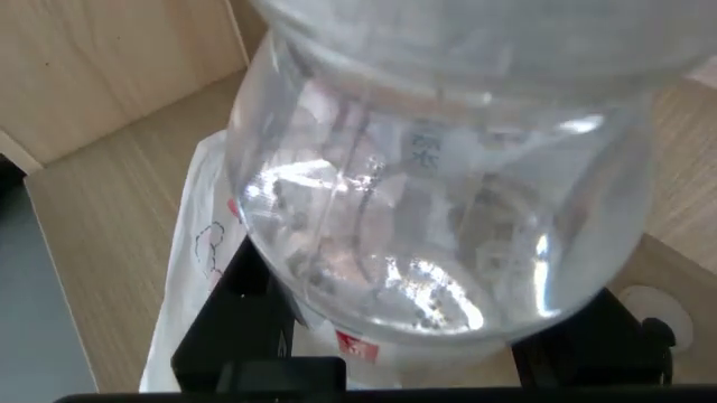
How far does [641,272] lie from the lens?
372mm

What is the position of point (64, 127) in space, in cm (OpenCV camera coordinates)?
(-38.5, -9.8, 47.6)

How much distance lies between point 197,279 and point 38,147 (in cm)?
37.3

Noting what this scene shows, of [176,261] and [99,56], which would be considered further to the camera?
[99,56]

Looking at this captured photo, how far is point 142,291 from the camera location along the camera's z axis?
376mm

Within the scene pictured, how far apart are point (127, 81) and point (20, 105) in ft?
0.386

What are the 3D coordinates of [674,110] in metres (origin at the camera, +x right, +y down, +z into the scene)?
(0.261, -0.075, 0.300)

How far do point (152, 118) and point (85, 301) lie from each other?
0.282 metres

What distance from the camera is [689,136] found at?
11.91 inches

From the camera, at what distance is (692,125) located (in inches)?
11.68

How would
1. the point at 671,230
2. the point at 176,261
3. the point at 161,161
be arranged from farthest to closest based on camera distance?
the point at 161,161
the point at 671,230
the point at 176,261

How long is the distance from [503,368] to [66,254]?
0.470 meters

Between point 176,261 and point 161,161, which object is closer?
point 176,261

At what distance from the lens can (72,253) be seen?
0.407m

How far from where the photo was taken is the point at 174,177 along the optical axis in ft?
1.532

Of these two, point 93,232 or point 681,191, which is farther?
point 93,232

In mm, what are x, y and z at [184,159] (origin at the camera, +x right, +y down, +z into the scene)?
(-231, -56, 485)

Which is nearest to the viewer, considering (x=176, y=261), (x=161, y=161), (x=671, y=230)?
(x=176, y=261)

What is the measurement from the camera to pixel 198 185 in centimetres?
32.2

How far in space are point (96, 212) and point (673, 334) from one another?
0.624m

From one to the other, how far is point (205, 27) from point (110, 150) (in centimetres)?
21.7

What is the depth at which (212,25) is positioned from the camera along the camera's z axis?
51.4cm

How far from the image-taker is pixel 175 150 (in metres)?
0.496
